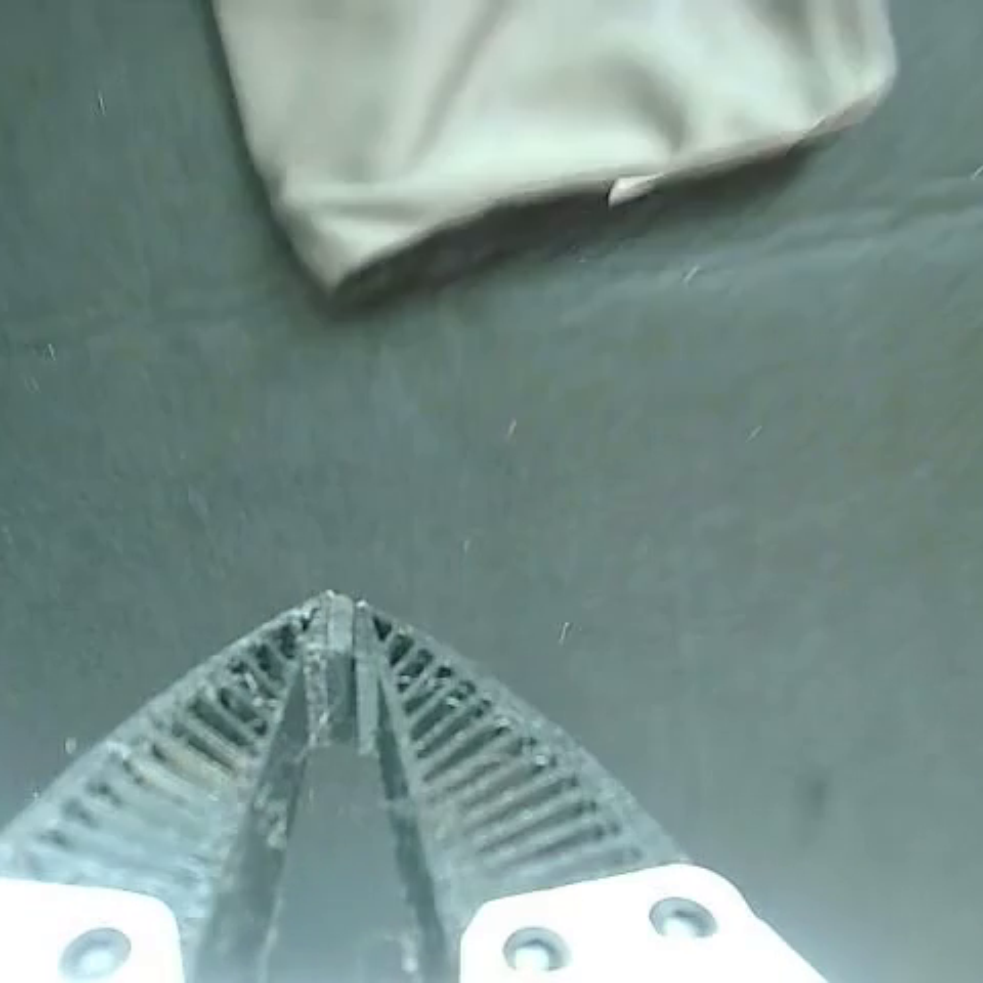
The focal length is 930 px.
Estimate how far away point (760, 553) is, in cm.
29.0
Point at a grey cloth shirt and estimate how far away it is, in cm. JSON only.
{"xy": [400, 117], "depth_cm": 25.8}
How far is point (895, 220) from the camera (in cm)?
28.9
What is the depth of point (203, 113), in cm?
27.3
